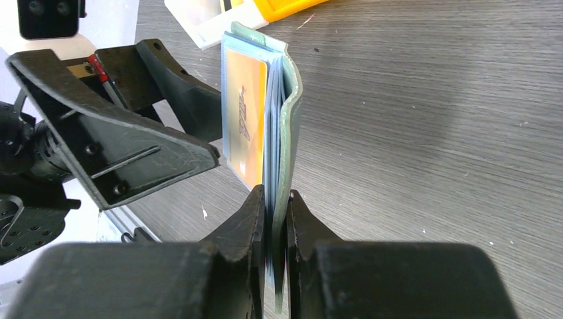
dist the point at <123, 41> to the point at <449, 143> (cm)	65
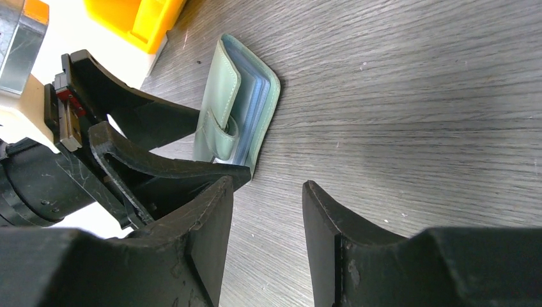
dist the point at <408, 202> to the point at <232, 125> (cm)	14
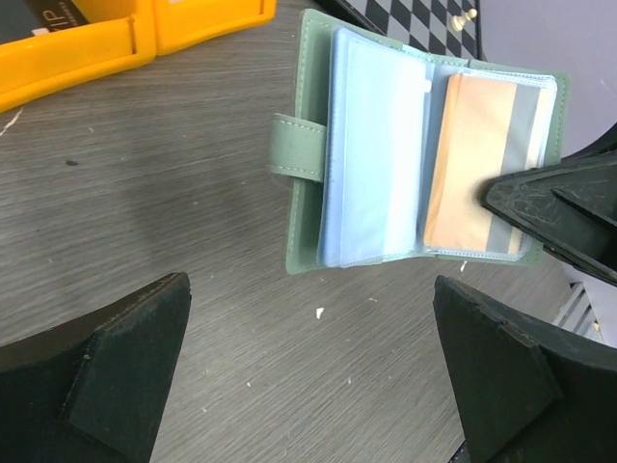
dist the point at <23, 321> to the point at <458, 332> (cm)	22
